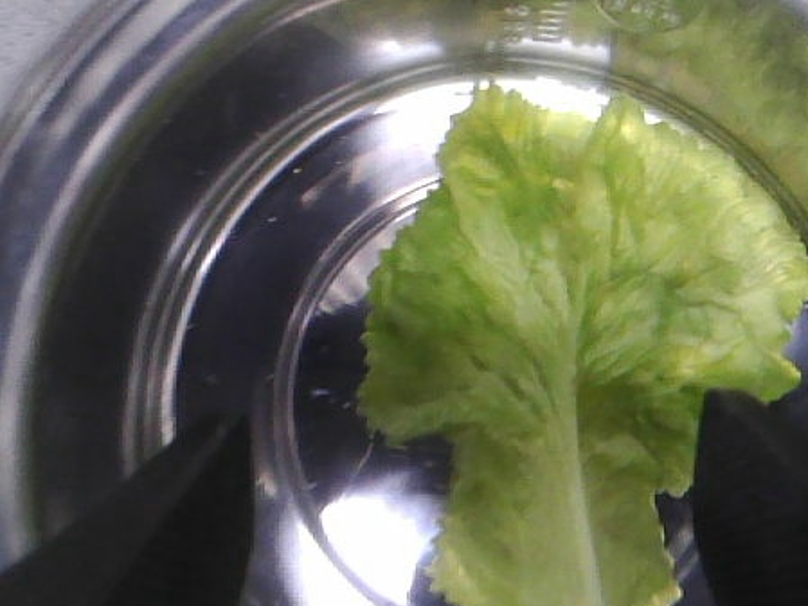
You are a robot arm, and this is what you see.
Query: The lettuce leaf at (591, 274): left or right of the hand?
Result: right
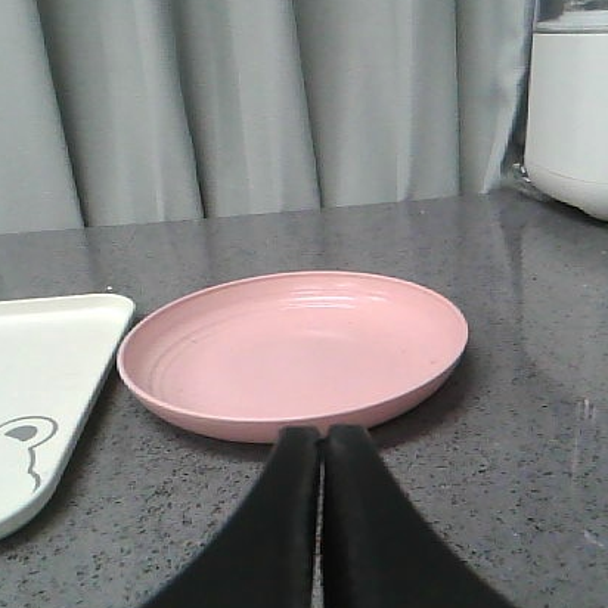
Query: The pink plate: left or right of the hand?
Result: left
